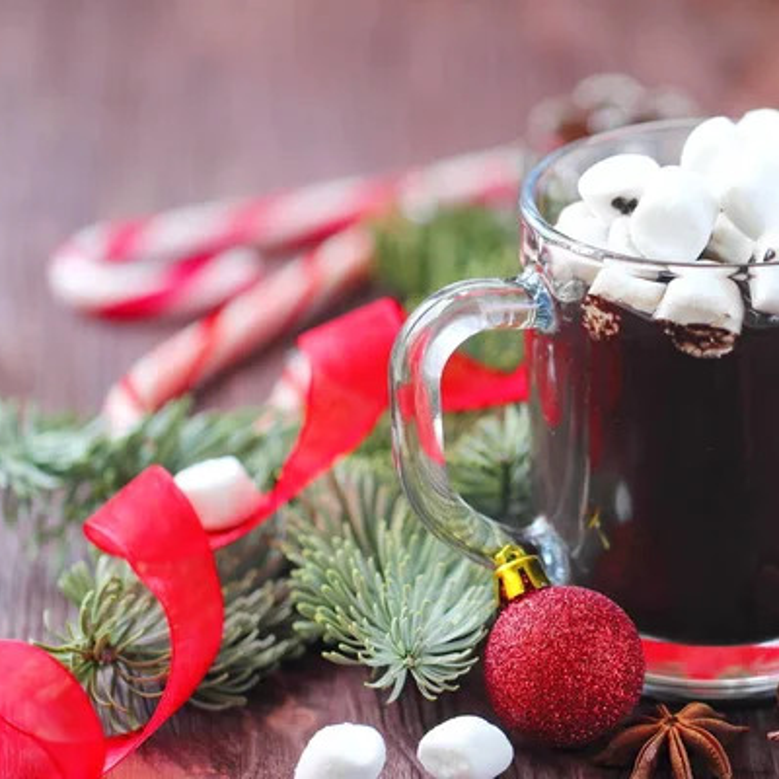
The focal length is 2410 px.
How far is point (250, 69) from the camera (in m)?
0.828
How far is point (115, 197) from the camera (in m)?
0.727
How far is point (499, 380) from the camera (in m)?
0.548
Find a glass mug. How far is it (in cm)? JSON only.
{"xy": [684, 429], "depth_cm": 45.6}
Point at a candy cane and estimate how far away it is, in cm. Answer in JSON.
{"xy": [236, 240], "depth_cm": 68.6}
